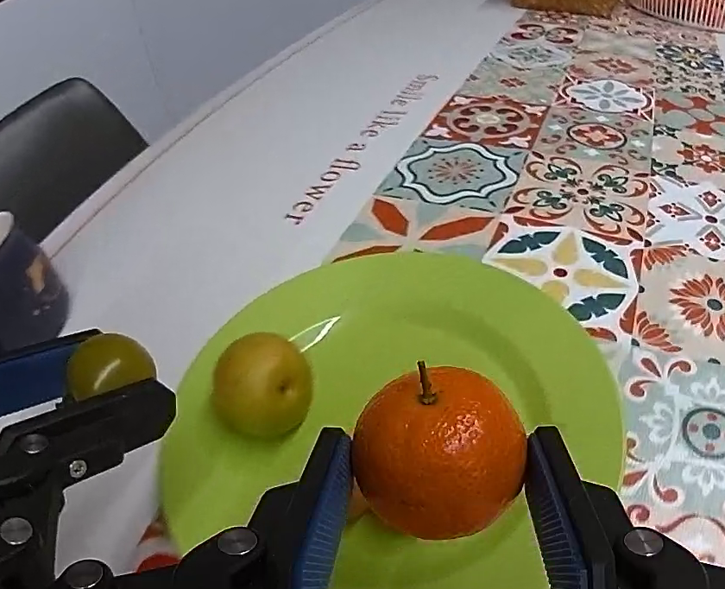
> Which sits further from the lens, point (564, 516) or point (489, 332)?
Point (489, 332).
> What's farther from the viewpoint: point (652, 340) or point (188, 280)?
Point (188, 280).
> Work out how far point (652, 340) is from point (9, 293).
400 mm.
